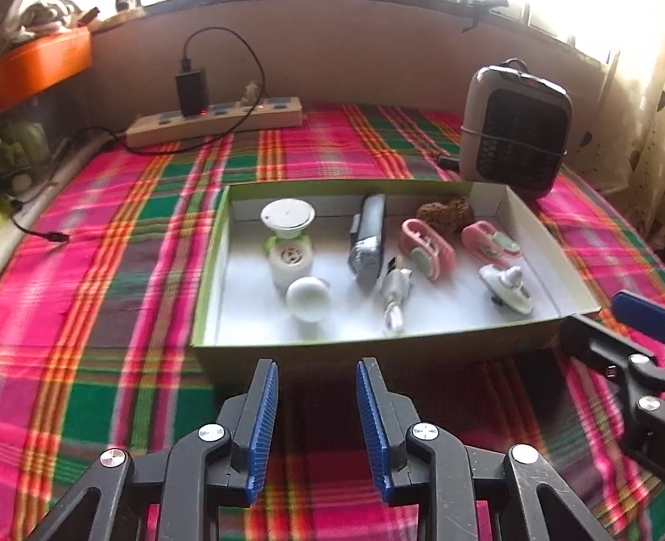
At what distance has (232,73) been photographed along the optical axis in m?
0.46

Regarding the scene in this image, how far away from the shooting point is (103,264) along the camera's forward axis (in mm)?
222

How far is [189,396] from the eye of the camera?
0.15 meters

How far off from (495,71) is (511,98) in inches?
1.20

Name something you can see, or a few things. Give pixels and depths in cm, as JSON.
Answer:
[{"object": "plaid cloth", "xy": [100, 294], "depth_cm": 19.9}, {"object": "shallow box", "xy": [370, 348], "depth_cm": 14.6}]

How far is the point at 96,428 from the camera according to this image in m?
0.13

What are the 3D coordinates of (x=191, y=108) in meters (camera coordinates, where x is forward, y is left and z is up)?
(0.399, 0.195, 0.230)

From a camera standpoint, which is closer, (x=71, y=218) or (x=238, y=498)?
(x=238, y=498)

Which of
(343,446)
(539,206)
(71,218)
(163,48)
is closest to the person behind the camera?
(343,446)

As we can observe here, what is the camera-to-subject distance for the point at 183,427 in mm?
142

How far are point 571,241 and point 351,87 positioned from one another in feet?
1.38

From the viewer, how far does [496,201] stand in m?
0.27

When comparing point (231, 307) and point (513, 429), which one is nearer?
point (513, 429)

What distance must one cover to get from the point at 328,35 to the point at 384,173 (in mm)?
306

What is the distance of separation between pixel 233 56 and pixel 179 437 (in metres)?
0.53

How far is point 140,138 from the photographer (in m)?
0.39

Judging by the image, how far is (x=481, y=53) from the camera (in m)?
0.47

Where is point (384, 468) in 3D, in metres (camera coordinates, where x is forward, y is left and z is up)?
(0.068, -0.013, -0.046)
